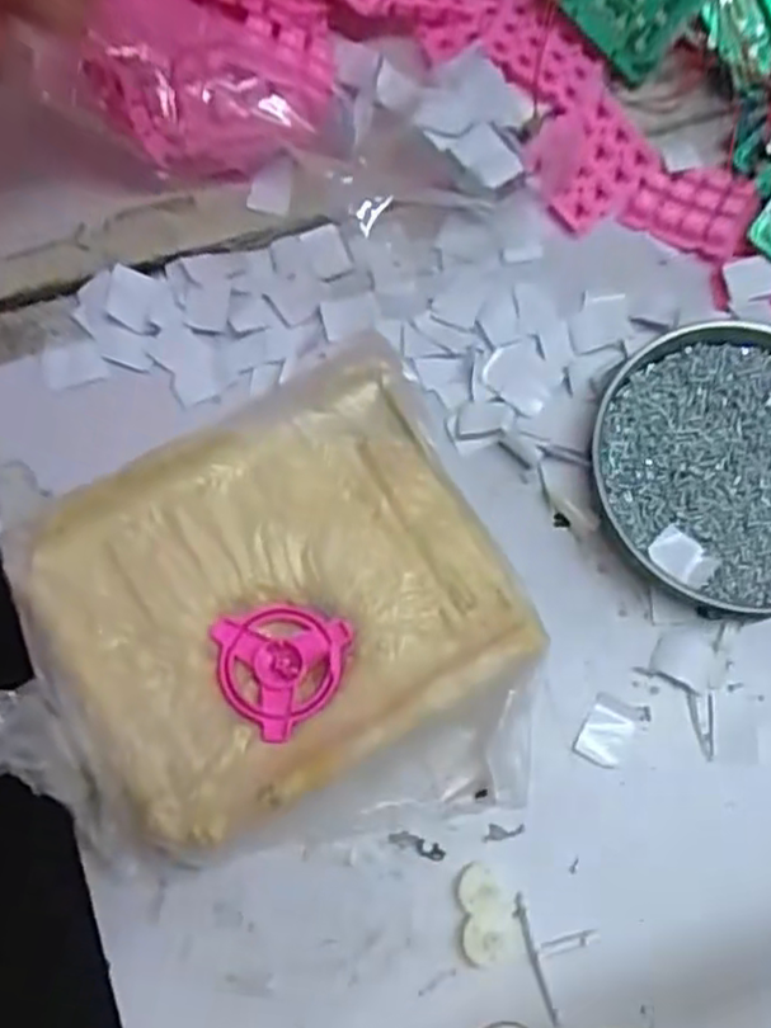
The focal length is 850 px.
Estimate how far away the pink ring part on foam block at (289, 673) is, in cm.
35.2
